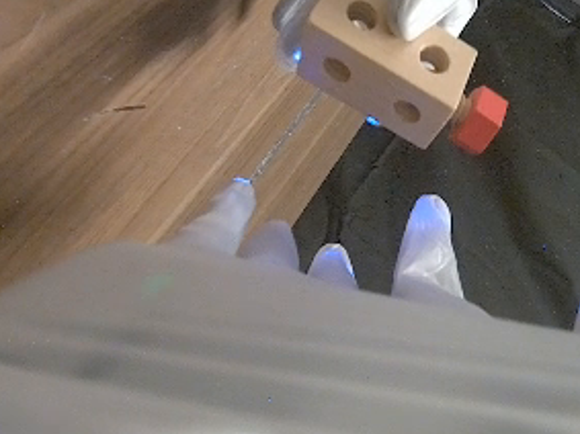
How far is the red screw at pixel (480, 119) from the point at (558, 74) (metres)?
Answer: 0.916 m
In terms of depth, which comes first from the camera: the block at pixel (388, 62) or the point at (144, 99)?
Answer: The block at pixel (388, 62)
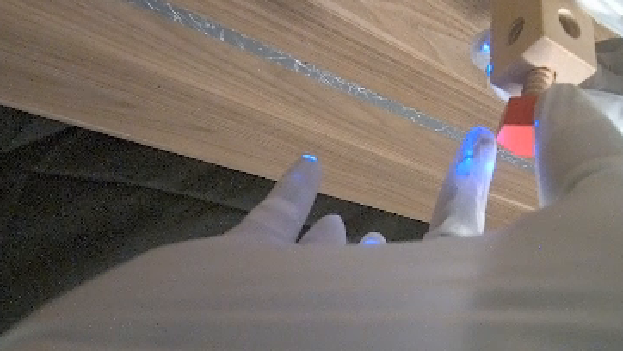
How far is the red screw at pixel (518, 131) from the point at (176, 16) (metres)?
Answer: 0.312 m
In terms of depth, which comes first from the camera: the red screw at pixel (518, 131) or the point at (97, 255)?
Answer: The red screw at pixel (518, 131)
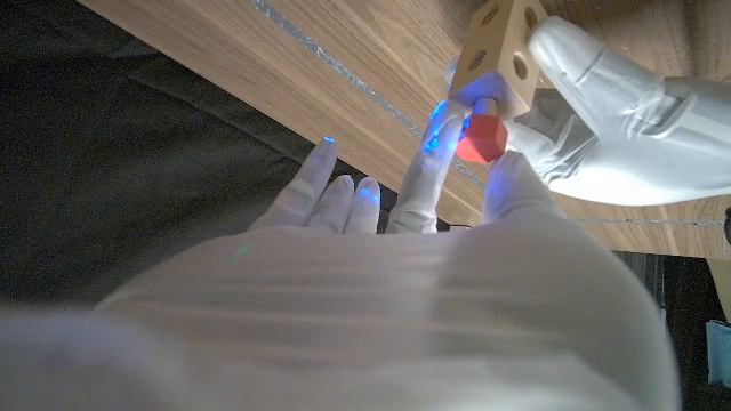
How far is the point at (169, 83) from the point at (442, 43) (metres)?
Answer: 0.459 m
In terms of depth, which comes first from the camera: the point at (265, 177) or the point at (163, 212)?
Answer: The point at (163, 212)
